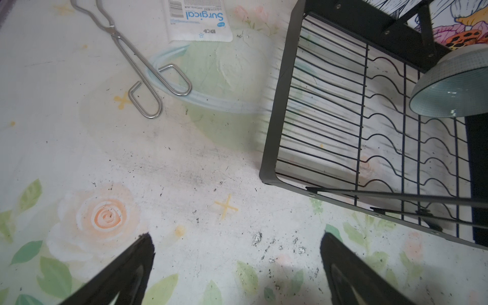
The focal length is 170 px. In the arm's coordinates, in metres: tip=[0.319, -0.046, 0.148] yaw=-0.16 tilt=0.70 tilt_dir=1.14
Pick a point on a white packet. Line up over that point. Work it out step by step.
White packet: pixel (199, 19)
Spot straight below the gripper: (213, 211)
Offset right in the image ≈ -0.030 m
Offset up in the image ≈ 0.259 m
Image right, in the arm's axes = (cos(yaw), sin(yaw)) = (cos(-0.16), sin(-0.16)) = (0.987, -0.159)
Image up, in the arm's axes = (-sin(yaw), cos(yaw)) = (0.159, 0.987)
Move = offset right × image right + offset up × image up = -0.030 × (0.987, -0.159) + 0.259 × (0.159, 0.987) = (0.012, 0.260) m
Goal = tip + move = (0.319, -0.046) + (0.012, 0.260) = (0.331, 0.214) m
Distance to move = √(0.012² + 0.260²) = 0.260 m
Already lined up (within 0.02 m)? 0.260 ≥ 0.02, so no
